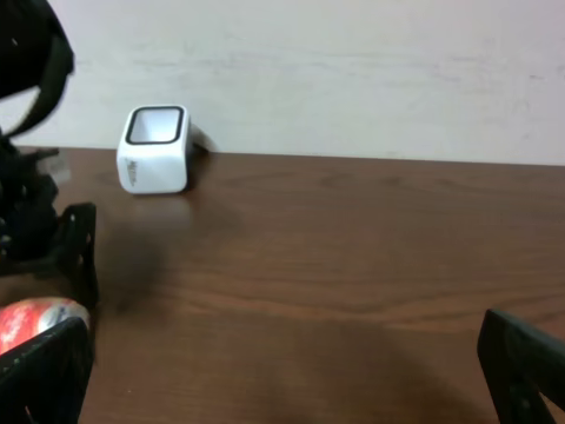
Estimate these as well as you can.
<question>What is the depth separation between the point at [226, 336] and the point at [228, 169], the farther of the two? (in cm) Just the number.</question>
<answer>26.8</answer>
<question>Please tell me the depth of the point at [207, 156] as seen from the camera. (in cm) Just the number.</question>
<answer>61.1</answer>
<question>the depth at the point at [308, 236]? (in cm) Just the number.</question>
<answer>42.0</answer>
